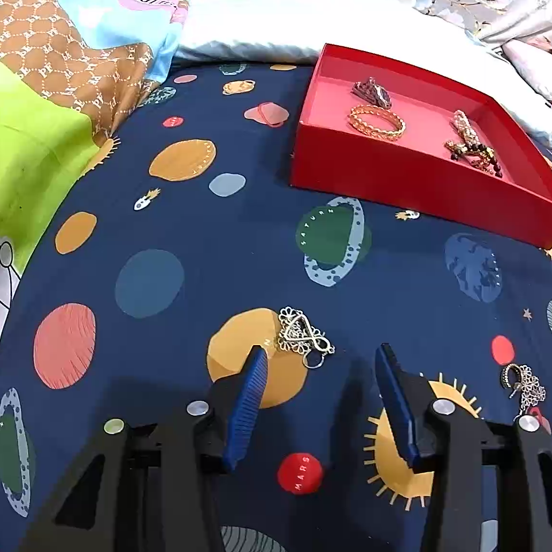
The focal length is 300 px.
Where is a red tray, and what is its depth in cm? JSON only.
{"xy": [416, 187], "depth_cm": 18.1}
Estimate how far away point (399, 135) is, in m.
0.253
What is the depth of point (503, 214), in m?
0.189
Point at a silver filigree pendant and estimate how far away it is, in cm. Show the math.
Position in the image: (303, 337)
Endpoints: (278, 317), (323, 362)
Size in the image = sqrt((323 - 278)**2 + (362 - 317)**2) = 64 px
True size ~ 3.1 cm
Depth = focal length * true size / size in the image = 300 * 3.1 / 64 = 14.5 cm
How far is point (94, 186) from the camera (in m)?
0.167
